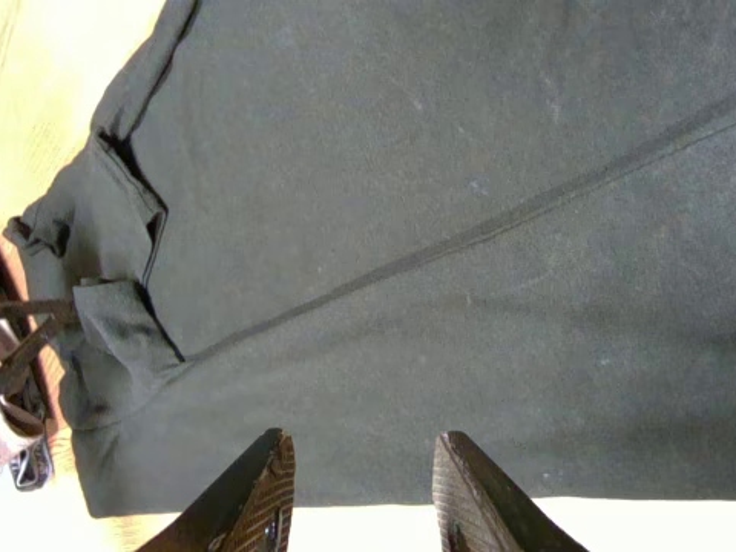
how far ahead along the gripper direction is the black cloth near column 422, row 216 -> 0.159 metres.
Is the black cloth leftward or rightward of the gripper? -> Right.
